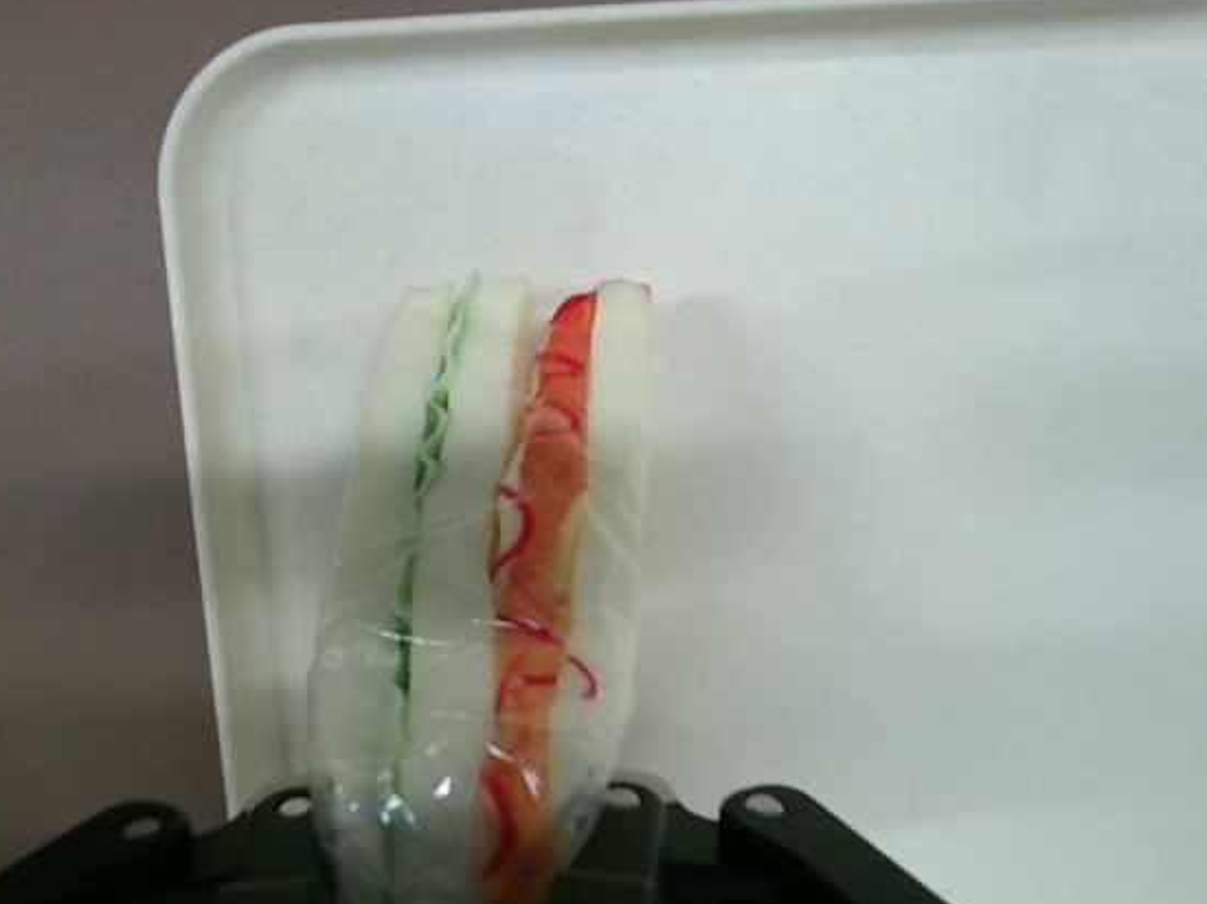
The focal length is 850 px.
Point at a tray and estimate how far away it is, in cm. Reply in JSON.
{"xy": [949, 233], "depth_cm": 18.9}
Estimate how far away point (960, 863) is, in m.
0.211
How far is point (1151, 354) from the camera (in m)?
0.190
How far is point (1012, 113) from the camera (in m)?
0.184
